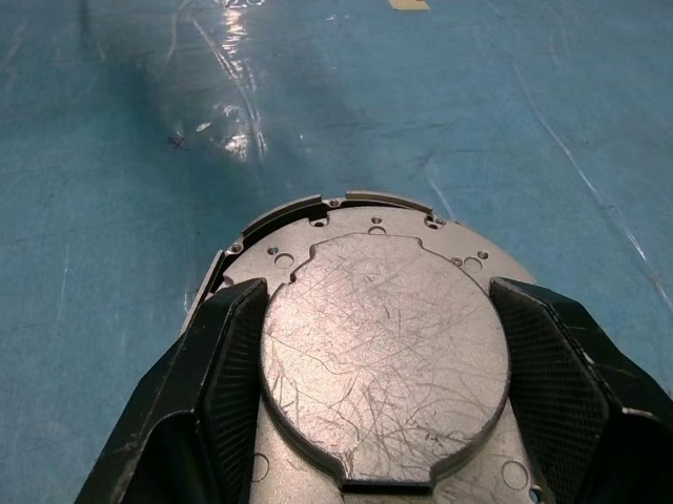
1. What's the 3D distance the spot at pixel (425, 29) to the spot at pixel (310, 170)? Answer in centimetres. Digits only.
14.1
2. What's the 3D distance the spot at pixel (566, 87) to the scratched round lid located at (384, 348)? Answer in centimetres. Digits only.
21.9
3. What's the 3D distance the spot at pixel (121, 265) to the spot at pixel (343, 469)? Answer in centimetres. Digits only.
12.1
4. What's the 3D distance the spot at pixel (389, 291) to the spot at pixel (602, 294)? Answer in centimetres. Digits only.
11.1
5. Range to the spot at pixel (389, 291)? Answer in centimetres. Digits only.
9.3
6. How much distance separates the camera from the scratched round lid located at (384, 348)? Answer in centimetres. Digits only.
8.3
